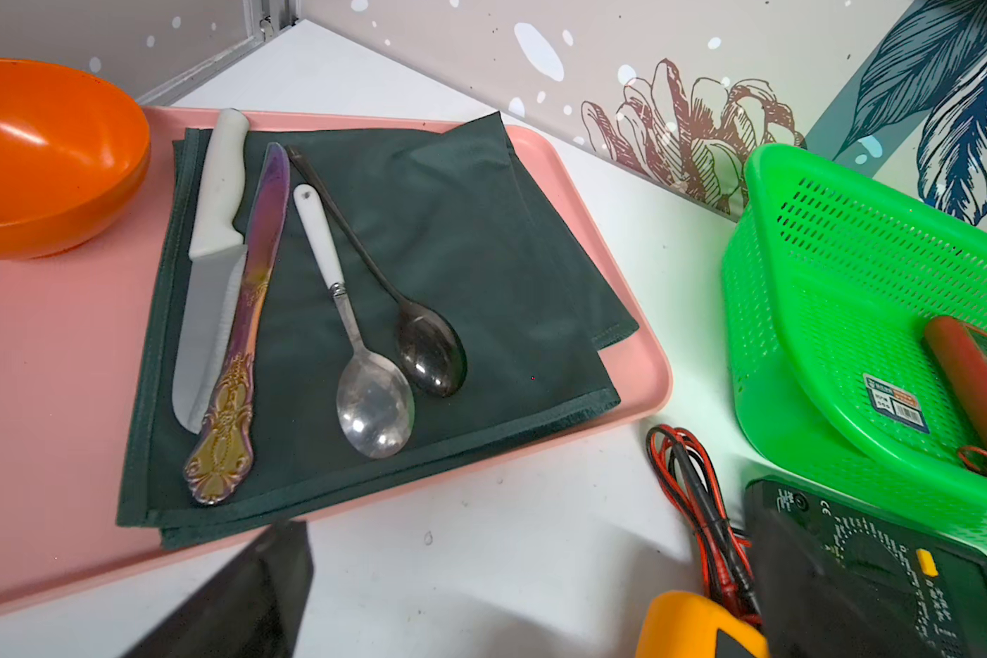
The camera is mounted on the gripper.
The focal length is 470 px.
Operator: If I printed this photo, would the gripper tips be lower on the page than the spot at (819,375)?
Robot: Yes.
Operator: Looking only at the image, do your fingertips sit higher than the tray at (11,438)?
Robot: No.
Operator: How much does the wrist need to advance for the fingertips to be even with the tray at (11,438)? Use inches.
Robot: Something like 3.3 inches.
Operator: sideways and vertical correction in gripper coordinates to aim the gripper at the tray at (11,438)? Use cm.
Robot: It's 21.8 centimeters left and 6.2 centimeters down.
